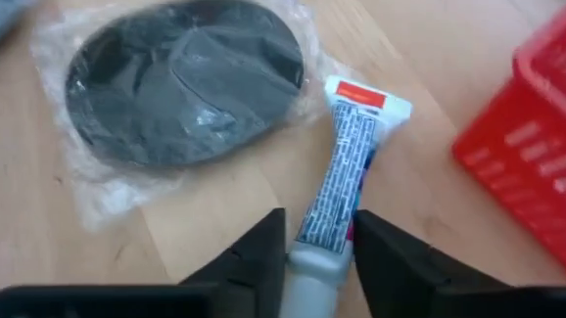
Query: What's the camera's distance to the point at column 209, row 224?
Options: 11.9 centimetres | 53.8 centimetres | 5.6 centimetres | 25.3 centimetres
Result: 11.9 centimetres
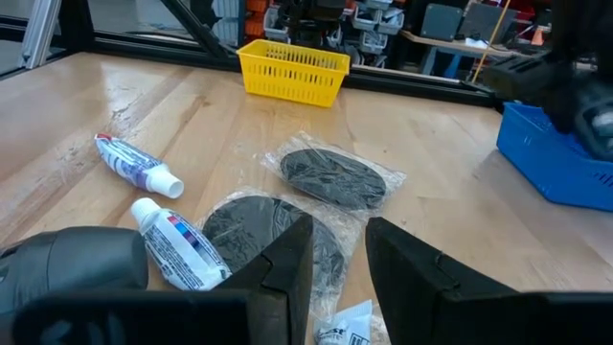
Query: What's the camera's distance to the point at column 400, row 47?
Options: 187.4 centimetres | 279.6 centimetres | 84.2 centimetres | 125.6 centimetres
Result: 187.4 centimetres
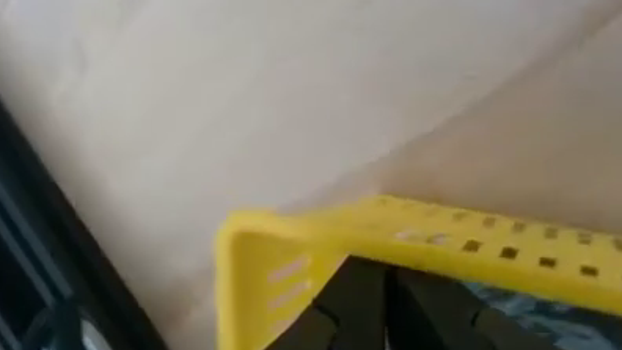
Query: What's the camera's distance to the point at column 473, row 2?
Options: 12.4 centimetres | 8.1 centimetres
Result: 12.4 centimetres
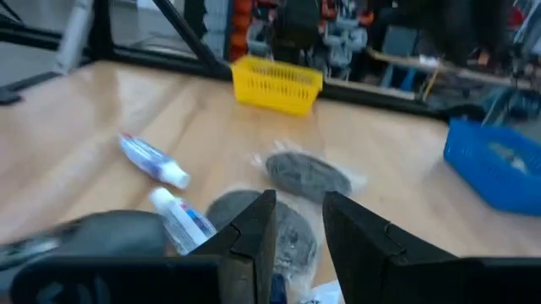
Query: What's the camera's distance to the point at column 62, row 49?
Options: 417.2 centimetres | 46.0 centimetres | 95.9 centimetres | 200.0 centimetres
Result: 46.0 centimetres
